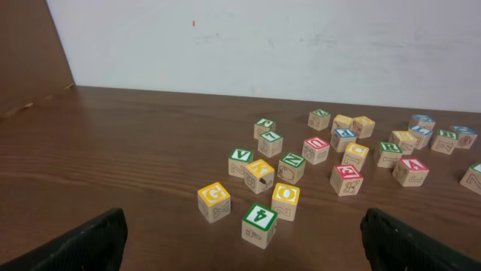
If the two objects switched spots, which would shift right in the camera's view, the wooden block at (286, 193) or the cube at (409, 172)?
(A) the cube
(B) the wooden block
(B) the wooden block
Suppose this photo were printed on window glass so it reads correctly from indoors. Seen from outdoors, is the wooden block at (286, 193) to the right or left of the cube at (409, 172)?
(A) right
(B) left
(A) right
